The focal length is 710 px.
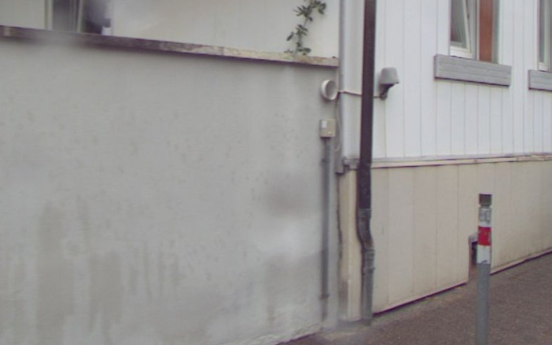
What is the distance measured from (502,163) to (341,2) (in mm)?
2543

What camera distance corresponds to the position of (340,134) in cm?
470

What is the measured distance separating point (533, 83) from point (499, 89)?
2.60ft

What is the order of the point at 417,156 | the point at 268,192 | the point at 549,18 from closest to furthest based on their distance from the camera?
1. the point at 268,192
2. the point at 417,156
3. the point at 549,18

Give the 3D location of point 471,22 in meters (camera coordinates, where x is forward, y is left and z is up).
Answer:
(6.57, -1.76, 1.31)

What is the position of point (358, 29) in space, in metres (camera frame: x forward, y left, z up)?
(4.75, -0.54, 0.91)

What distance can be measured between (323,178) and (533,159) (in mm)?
3192

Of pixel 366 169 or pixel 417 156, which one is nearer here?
pixel 366 169

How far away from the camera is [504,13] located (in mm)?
6435

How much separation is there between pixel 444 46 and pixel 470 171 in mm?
1012

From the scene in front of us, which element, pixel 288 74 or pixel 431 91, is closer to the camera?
pixel 288 74

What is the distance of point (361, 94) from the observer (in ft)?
15.8

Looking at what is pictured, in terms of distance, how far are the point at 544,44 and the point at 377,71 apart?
12.8 feet

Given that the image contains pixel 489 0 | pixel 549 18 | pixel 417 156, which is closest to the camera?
pixel 417 156

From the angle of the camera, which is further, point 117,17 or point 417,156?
point 117,17

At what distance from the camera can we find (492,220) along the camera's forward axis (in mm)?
6252

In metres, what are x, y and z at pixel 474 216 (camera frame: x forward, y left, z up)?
(5.99, -1.58, -0.33)

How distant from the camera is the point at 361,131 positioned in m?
4.80

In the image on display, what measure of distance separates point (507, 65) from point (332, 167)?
8.57 ft

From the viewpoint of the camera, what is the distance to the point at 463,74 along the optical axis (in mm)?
5849

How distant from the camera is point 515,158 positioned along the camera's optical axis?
6.60 metres

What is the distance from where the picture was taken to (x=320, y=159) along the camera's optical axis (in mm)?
4571

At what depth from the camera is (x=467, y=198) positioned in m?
5.89
